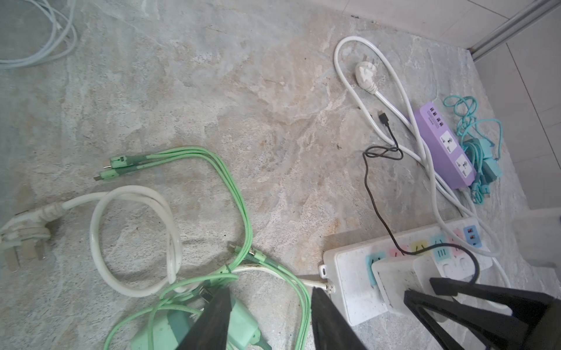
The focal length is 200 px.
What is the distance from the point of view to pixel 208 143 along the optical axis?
251mm

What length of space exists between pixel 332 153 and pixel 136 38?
30.5 centimetres

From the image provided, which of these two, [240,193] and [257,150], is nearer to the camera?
[240,193]

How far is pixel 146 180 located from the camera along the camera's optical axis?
0.718 feet

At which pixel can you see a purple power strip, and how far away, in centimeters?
[446, 142], 36.2 centimeters

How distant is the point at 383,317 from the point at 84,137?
42.6cm

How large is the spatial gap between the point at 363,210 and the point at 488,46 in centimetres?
65.9

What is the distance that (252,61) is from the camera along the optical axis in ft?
0.992

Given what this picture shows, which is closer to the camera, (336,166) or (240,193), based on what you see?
(240,193)

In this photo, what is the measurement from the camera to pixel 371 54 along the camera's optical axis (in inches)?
15.80

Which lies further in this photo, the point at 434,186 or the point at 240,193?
the point at 434,186

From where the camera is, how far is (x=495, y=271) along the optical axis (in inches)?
14.55

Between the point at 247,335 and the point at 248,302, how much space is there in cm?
4.3

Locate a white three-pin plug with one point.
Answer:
(24, 233)

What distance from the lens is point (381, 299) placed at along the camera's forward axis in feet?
0.800

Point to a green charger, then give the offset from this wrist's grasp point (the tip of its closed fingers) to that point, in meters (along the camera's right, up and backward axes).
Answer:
(242,321), offset (-0.026, -0.067, -0.089)

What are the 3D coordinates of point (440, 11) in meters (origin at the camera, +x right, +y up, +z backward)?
(0.398, 0.384, -0.463)

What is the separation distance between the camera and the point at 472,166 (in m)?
0.370

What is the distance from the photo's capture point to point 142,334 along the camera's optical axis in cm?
17.2

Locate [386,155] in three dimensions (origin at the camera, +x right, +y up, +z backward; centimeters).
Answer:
(20.5, 4.9, -34.7)
